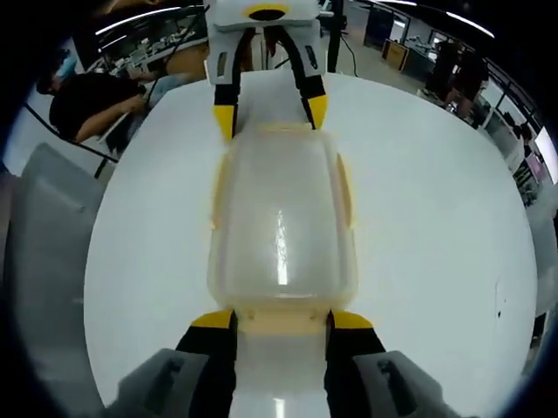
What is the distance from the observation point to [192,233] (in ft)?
0.485

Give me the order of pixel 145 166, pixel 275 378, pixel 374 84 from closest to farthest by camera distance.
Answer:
pixel 275 378
pixel 145 166
pixel 374 84

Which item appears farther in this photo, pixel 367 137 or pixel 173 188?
pixel 367 137

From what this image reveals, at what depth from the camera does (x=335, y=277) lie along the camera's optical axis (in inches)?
4.86

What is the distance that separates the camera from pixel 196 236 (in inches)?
5.79

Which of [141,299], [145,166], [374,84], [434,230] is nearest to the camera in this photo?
[141,299]

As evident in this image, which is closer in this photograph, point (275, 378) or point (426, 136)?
point (275, 378)

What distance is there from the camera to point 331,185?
15.2cm

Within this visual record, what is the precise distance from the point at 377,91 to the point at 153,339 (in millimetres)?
516

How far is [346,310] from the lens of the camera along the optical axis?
0.119m

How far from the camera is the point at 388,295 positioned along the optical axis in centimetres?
12.6

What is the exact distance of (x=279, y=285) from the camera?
4.74 inches

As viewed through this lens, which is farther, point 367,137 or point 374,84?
point 374,84

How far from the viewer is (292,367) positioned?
0.349 feet

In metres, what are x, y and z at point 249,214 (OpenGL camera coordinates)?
(-0.024, 0.007, -0.141)

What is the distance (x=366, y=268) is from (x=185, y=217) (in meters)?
0.165

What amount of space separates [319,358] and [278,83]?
0.381 m

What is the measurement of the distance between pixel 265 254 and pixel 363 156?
15.3 cm

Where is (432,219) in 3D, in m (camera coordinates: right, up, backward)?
(0.171, 0.005, -0.154)

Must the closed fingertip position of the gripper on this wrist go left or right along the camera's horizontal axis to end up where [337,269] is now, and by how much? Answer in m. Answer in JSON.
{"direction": "right", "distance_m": 0.030}

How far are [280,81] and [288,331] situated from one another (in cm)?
36.3

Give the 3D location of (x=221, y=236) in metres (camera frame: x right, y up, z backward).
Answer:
(-0.046, -0.010, -0.136)

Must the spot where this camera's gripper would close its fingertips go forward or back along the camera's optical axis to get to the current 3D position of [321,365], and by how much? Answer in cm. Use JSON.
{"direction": "back", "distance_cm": 2.1}

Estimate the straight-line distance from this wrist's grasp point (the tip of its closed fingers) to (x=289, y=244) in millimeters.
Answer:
41

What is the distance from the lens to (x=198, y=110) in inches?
8.87

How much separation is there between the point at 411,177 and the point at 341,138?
0.097 m

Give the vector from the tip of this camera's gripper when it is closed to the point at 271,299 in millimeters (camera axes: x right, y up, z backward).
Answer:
(-17, 4, 11)
